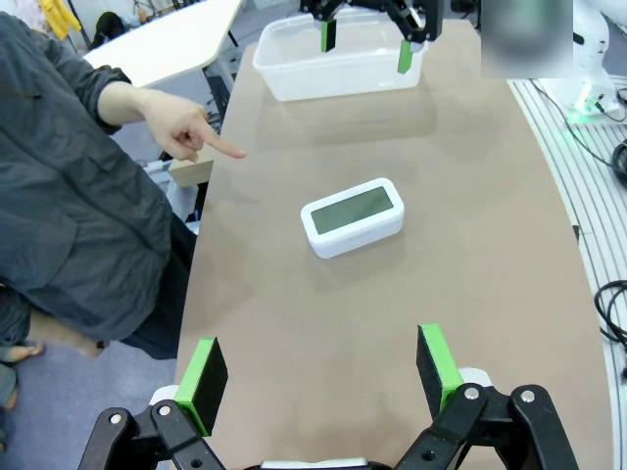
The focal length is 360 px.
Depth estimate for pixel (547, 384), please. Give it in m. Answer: 0.354 m
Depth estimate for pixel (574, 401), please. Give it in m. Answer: 0.332 m
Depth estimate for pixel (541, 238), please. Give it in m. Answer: 0.447 m
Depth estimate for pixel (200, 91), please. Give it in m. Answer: 2.477 m
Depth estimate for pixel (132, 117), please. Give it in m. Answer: 0.500 m
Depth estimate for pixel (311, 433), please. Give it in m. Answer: 0.393 m
